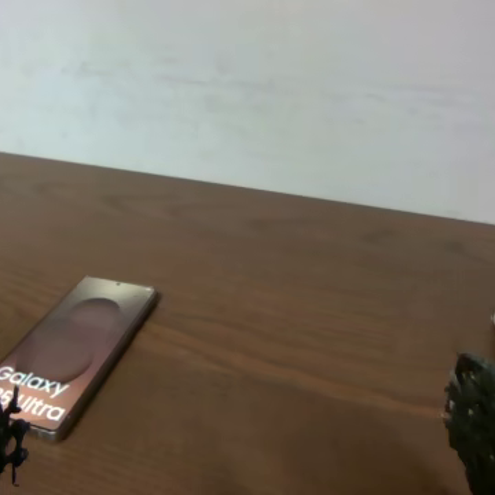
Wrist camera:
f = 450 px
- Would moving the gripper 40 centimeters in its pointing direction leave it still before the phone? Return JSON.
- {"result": false}
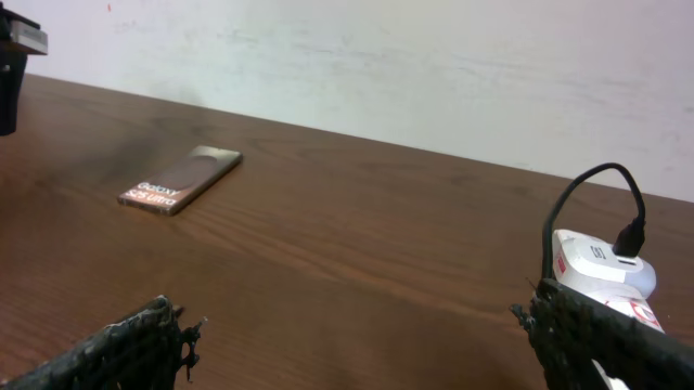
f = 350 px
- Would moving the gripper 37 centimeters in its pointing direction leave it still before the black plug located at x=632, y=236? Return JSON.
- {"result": false}
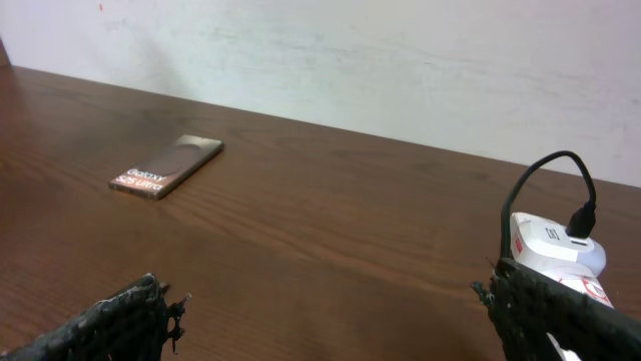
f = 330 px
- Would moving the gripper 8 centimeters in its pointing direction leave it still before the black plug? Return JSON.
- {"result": true}
